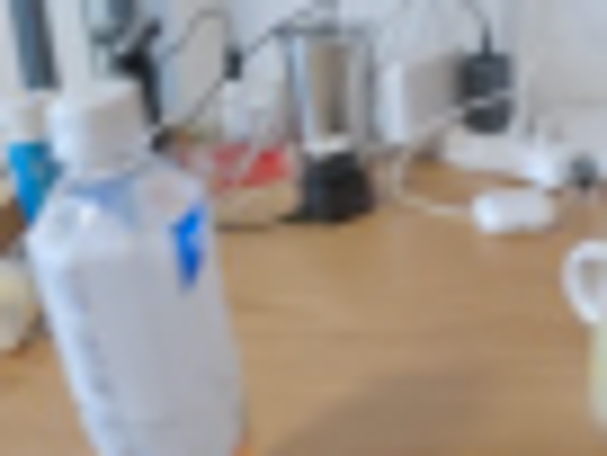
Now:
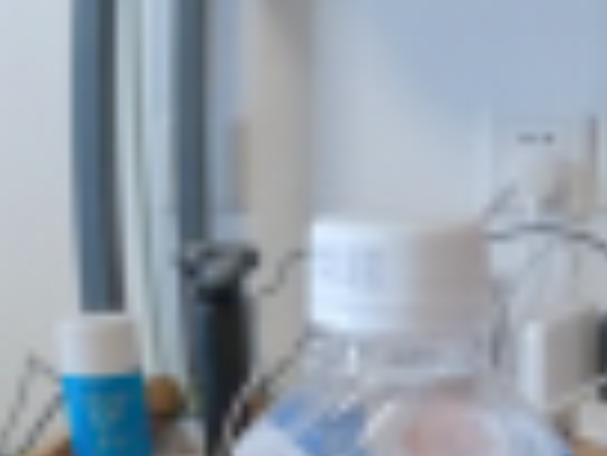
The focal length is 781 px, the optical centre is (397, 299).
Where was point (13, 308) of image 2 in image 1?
out of view
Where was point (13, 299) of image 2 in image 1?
out of view
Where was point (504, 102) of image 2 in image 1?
out of view
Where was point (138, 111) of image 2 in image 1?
out of view
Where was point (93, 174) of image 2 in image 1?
out of view
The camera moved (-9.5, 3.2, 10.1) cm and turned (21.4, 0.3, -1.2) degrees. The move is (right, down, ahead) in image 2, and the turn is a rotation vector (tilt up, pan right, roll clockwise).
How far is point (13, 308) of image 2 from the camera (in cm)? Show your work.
In image 1: out of view, so can't triangulate
Depth by eye ~ 71.5 cm
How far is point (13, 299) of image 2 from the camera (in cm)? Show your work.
In image 1: out of view, so can't triangulate
Depth by eye ~ 71.4 cm
